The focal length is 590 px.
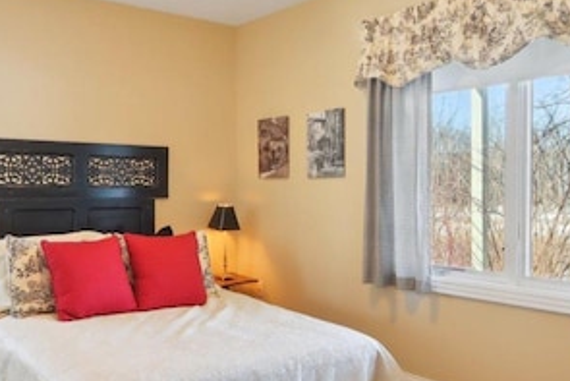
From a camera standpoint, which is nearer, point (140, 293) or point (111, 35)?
point (140, 293)

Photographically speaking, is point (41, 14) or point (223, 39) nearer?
point (41, 14)

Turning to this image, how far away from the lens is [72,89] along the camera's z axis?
3963 millimetres

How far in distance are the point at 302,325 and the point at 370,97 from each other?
1.47 metres

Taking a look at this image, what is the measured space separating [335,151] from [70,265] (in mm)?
1830

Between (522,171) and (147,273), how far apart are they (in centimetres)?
210

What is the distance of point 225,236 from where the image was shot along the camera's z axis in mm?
4751

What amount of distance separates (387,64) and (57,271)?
2194 millimetres

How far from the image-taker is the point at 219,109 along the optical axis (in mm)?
4747

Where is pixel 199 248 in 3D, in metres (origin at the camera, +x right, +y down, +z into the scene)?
(-0.53, 0.36, 3.66)

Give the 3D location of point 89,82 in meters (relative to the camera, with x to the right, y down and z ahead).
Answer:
(-1.37, -0.76, 4.04)

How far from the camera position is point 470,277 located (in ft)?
11.0

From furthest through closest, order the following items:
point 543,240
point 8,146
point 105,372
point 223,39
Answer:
point 223,39, point 8,146, point 543,240, point 105,372

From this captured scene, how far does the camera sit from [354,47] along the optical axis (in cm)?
383

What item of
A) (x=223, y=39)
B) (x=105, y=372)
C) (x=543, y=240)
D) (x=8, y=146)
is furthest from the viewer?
(x=223, y=39)

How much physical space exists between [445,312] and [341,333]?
86 cm

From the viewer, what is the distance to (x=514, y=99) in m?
3.17

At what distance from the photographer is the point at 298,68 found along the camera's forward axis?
168 inches

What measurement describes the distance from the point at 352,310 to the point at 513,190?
1.31m

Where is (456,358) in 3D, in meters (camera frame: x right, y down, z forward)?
(0.94, 0.93, 3.35)

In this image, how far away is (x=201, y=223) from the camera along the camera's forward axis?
464 cm

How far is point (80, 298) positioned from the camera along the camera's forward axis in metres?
3.02

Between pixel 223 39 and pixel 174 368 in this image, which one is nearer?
pixel 174 368
